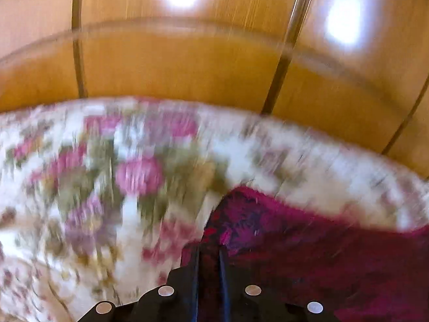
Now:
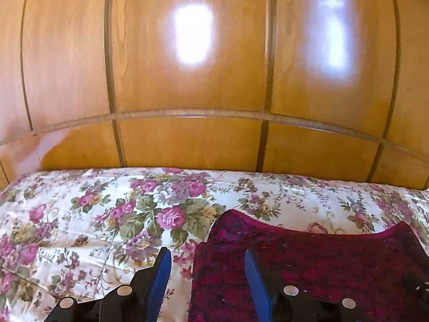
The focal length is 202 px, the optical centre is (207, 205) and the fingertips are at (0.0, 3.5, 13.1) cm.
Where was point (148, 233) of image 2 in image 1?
[101, 202]
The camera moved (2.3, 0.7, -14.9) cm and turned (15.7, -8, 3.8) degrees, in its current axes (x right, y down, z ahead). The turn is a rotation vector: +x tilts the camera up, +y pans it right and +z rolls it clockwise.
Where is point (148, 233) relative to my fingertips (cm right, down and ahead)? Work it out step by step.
Match in image 1: (101, 202)
Lens distortion: large, but it has little effect on this depth
With the camera's turn undone = (101, 202) rotated by (-15.7, 8, -3.8) degrees = (133, 263)
Shift in y = 263 - 233 = 30 px
Pixels from centre = 263 - 205 = 58 px
Depth = (focal length * move down - pixels from centre * move ahead) / shift = (202 * 0.7 - 58 * (-14.9)) / 30 = (141.4 - (-864.2)) / 30 = 1005.6 / 30 = 33.5 cm
Right of the camera ≈ -10.1 cm
Down from the camera ≈ 4.7 cm
Offset = (right, down, depth) - fingertips = (-10.1, 4.7, 33.5) - (0.0, 3.5, 13.1) = (-10.1, 1.2, 20.4) cm
If I closed now, would that point be between the fingertips? no
